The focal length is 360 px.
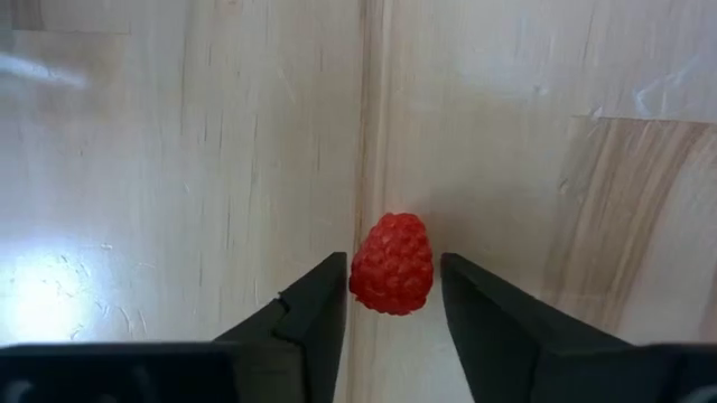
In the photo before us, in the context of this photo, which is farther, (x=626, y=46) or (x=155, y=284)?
(x=155, y=284)

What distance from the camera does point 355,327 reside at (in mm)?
121

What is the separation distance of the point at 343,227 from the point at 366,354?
0.044 metres

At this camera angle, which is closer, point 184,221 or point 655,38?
point 655,38

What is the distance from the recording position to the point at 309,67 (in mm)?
107

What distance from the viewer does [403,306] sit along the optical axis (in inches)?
3.81

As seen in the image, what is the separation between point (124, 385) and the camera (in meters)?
0.036

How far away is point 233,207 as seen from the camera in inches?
4.70

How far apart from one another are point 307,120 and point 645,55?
0.092 m

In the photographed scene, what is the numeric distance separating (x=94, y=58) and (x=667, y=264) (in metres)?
0.186

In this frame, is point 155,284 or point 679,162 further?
point 155,284

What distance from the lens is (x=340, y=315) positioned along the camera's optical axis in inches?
3.52

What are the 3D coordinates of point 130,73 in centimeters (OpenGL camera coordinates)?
(-7.5, 4.3, -11.6)

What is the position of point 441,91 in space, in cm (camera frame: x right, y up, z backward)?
(2.3, 3.2, -10.2)

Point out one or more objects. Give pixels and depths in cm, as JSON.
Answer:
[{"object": "red raspberry", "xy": [391, 264], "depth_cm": 9.6}]

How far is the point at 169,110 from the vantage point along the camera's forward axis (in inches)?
4.59

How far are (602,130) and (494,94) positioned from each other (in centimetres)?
3.0

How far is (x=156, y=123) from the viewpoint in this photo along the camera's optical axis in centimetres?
11.8
